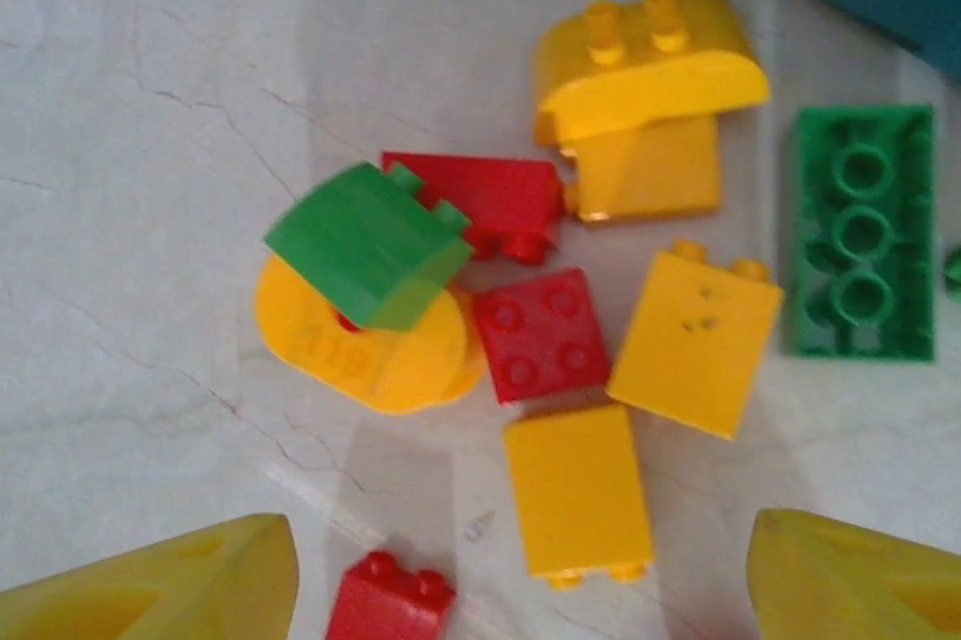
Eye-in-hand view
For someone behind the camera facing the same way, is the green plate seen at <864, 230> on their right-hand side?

Yes

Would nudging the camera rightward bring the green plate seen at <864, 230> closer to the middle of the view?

Yes

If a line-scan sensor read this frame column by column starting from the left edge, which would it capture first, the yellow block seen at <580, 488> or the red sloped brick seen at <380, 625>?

The red sloped brick

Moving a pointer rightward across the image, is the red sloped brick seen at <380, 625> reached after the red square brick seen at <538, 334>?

No

